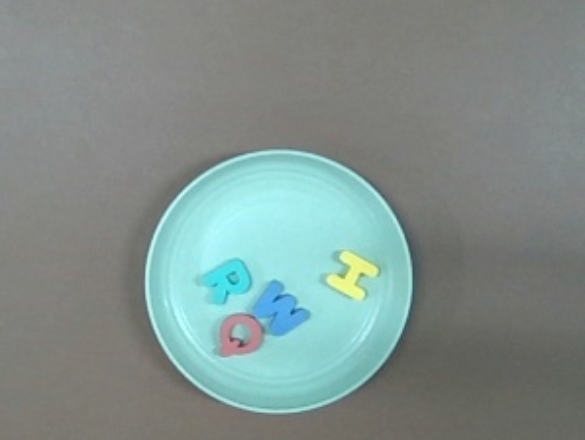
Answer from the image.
Prompt: From this vantage point, how far off is the mint plate located at column 277, row 197?
Response: ~58.7cm

Prompt: If I'm looking through this camera, how far away is pixel column 570, row 6?
Response: ~60.2cm

Prompt: Estimate the camera's range to pixel column 515, row 364.
Response: ~62.2cm

Prompt: How far off is pixel column 474, row 116 from whoever took this picture?
Response: ~60.2cm

Prompt: How far is pixel column 493, row 110 from where the picture was taken?
Response: ~60.3cm

